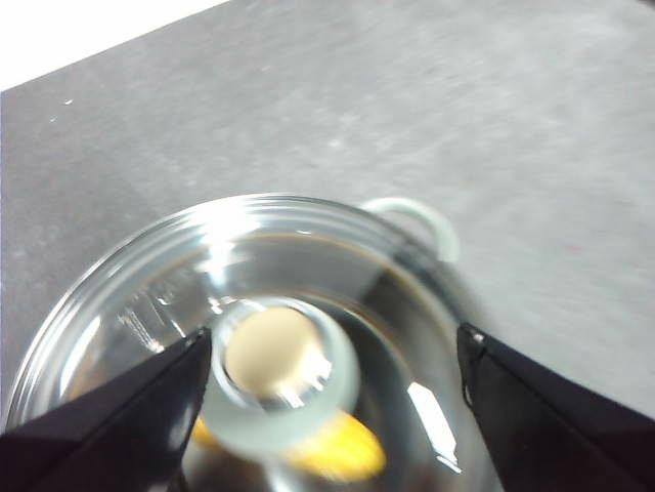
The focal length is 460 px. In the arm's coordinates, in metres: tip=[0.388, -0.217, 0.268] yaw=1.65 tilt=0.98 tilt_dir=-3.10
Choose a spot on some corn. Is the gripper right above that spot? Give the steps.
Corn: at (343, 451)
Going straight down, the gripper lands at: (324, 420)
Gap right in the image ≈ 0.015 m
Gap up in the image ≈ 0.006 m, after correcting for the viewing angle (in raw pixels, the point is below the landing spot)
Image right, in the arm's axes = (cos(yaw), sin(yaw)) = (cos(1.65), sin(1.65)) = (-0.079, 0.997)
Image up, in the arm's axes = (-sin(yaw), cos(yaw)) = (-0.997, -0.079)
Move = gap right × image right + gap up × image up = 0.015 × (-0.079, 0.997) + 0.006 × (-0.997, -0.079) = (-0.007, 0.014) m
New position = tip + move = (0.388, -0.217) + (-0.007, 0.014) = (0.381, -0.203) m
Distance to move = √((-0.007)² + 0.014²) = 0.016 m
Lined up (within 0.02 m)? 0.016 < 0.02, so yes
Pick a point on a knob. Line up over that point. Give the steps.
Knob: at (277, 374)
Going straight down, the gripper lands at: (324, 420)
Gap right in the image ≈ -0.019 m
Gap up in the image ≈ 0.012 m
Image right, in the arm's axes = (cos(yaw), sin(yaw)) = (cos(1.65), sin(1.65)) = (-0.079, 0.997)
Image up, in the arm's axes = (-sin(yaw), cos(yaw)) = (-0.997, -0.079)
Move = gap right × image right + gap up × image up = -0.019 × (-0.079, 0.997) + 0.012 × (-0.997, -0.079) = (-0.010, -0.020) m
New position = tip + move = (0.388, -0.217) + (-0.010, -0.020) = (0.378, -0.237) m
Distance to move = √((-0.010)² + (-0.020)²) = 0.022 m
Already lined up (within 0.02 m)? 0.022 ≥ 0.02, so no
